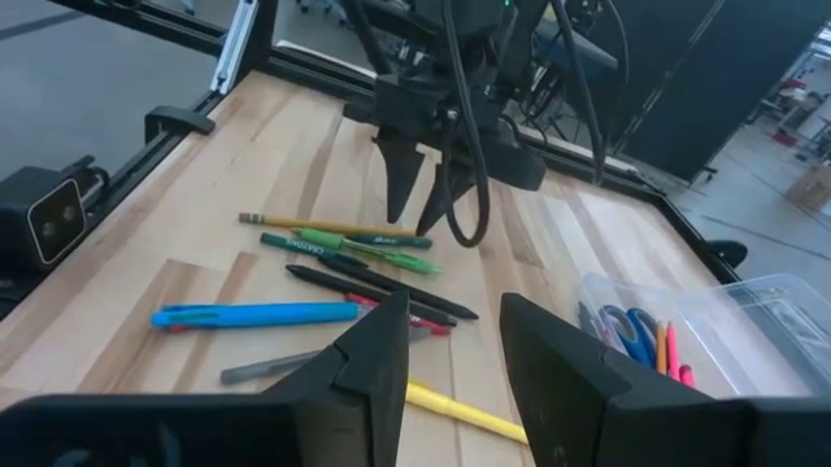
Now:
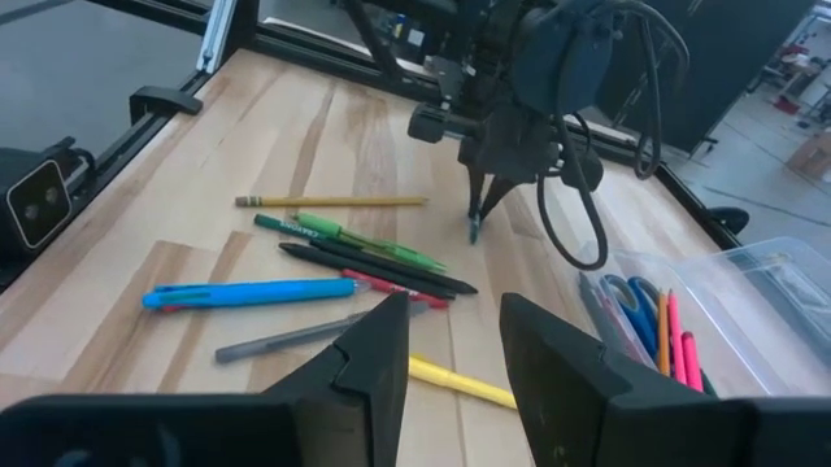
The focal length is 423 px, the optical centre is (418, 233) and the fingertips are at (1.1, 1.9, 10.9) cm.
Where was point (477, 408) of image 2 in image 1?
[475, 437]
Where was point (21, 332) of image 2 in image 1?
[31, 348]
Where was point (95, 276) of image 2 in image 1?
[105, 294]
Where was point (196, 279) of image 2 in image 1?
[204, 299]
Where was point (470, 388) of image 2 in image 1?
[469, 416]
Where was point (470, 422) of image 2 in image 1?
[468, 450]
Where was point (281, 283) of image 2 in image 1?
[286, 306]
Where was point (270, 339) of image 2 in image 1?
[274, 362]
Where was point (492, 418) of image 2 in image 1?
[491, 447]
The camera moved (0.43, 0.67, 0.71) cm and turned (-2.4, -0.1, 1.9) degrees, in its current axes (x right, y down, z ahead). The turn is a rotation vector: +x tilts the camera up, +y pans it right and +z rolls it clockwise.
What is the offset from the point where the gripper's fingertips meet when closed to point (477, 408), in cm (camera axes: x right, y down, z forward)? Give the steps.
Same point in image 1: (475, 437)
Lens distortion: small
Without the rotation = (475, 437) rotated by (2.4, 0.1, -1.9) degrees = (481, 414)
Disparity in y = 414 - 408 = 6 px, too small to triangulate
Depth ~ 27.9 cm
Right of the camera = (x - centre x) * depth / focal length = (477 - 418) * 27.9 / 423 = 3.9 cm
Down from the camera = (y - centre y) * depth / focal length = (408 - 233) * 27.9 / 423 = 11.5 cm
Offset = (right, down, depth) - fingertips = (3.9, 11.5, 27.9) - (1.1, 1.9, 10.9) = (2.8, 9.6, 17.0) cm
If I closed now, would that point be between the fingertips? no
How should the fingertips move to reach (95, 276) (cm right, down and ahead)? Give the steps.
Same point in image 1: (105, 294)
Lens distortion: small
Without the rotation = (105, 294) rotated by (2.4, 0.1, -1.9) degrees = (110, 286)
Disparity in x = 110 - 95 = 15 px
Pixels from centre = 110 - 418 = -308 px
Depth = (focal length * move right - pixels from centre * move ahead) / disparity = (423 * 0.43 - (-308) * 0.71) / 15 = (181.89 - (-218.68)) / 15 = 400.57 / 15 = 26.7 cm
Right of the camera ~ -20.7 cm
Down from the camera ~ 2.8 cm
Offset = (right, down, depth) - fingertips = (-20.7, 2.8, 26.7) - (1.1, 1.9, 10.9) = (-21.8, 0.9, 15.8) cm
If I closed now, would that point be between the fingertips? no
